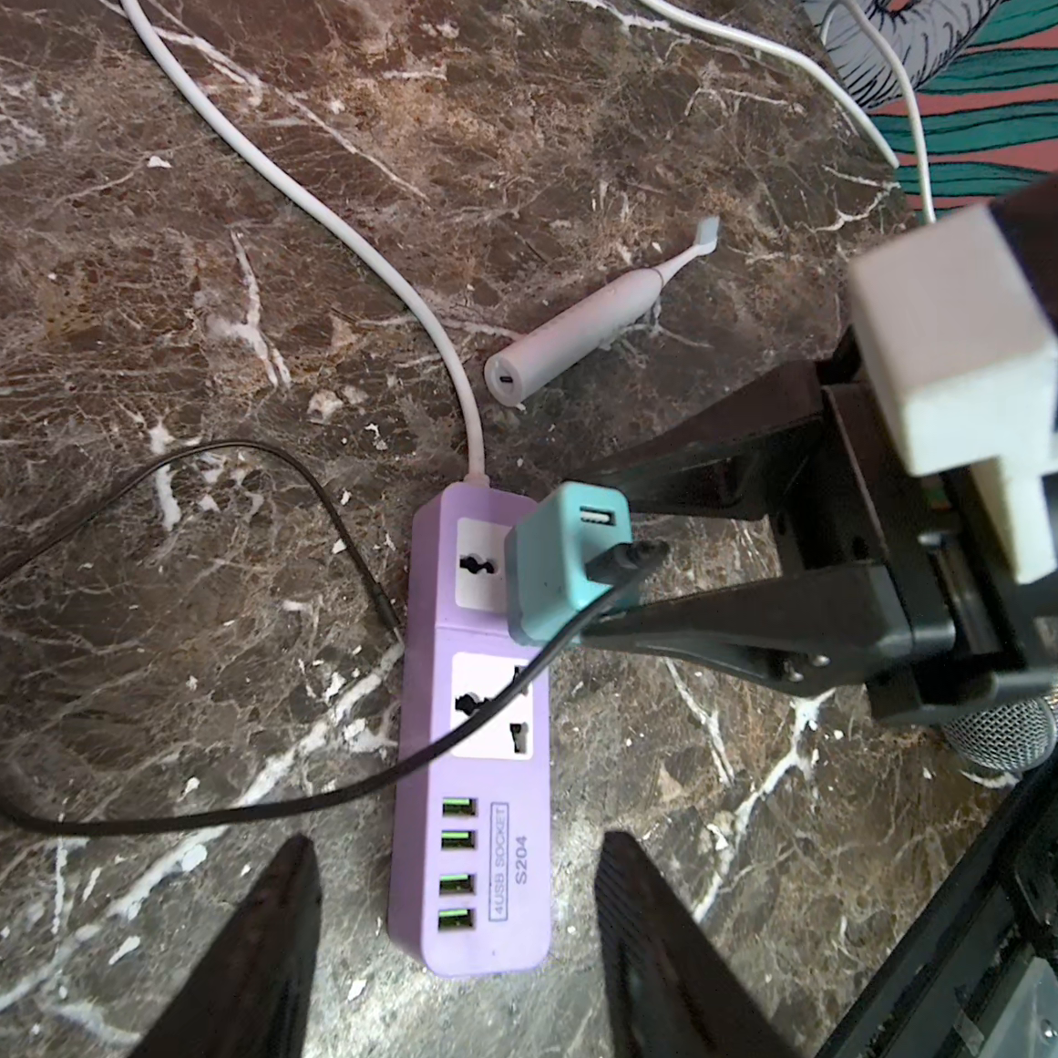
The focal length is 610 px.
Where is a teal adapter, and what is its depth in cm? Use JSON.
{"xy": [576, 524], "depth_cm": 18.4}
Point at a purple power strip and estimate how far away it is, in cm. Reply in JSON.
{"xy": [473, 809], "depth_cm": 21.1}
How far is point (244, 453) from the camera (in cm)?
24.5
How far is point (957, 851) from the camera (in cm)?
34.8
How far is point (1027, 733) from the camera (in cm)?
33.1
